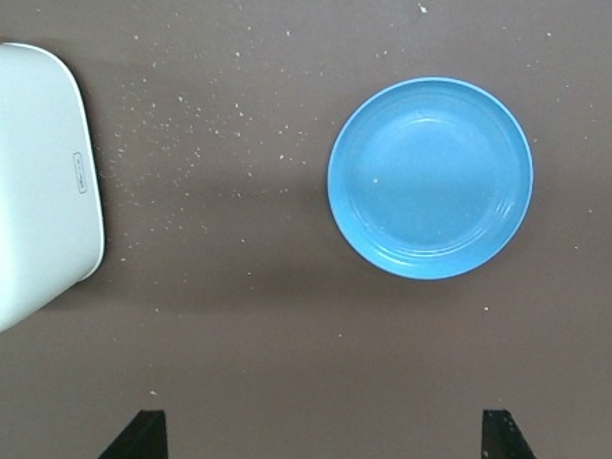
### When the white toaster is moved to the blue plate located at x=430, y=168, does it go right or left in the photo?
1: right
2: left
1

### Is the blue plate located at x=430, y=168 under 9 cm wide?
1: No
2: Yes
1

